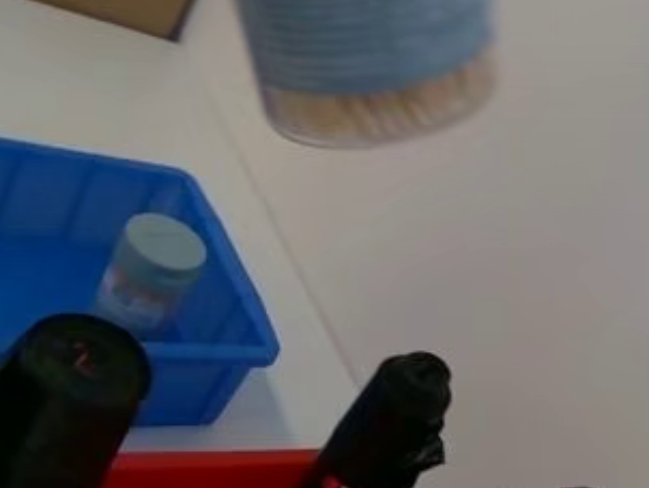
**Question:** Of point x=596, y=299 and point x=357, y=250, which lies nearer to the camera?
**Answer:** point x=596, y=299

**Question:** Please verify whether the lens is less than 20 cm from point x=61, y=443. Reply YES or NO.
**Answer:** NO

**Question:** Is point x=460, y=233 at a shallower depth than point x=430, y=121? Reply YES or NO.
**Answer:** NO

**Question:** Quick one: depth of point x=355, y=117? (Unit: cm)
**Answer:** approx. 15.0 cm

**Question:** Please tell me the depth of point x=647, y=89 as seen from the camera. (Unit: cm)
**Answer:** approx. 45.2 cm

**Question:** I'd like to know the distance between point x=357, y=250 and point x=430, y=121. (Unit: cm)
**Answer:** approx. 48.9 cm

